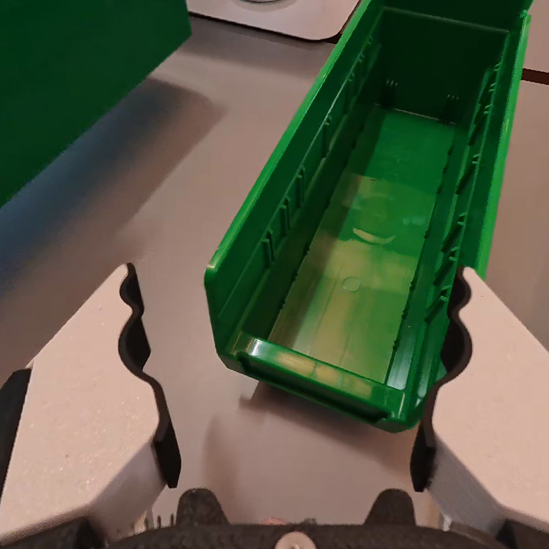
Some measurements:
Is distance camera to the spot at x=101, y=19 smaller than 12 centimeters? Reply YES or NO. NO.
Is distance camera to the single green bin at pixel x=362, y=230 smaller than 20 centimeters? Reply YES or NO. NO.
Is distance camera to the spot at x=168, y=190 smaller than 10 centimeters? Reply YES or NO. NO.
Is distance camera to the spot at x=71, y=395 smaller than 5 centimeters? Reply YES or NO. NO.
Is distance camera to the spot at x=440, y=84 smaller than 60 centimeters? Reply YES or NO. YES.
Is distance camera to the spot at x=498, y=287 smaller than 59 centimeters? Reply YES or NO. YES.
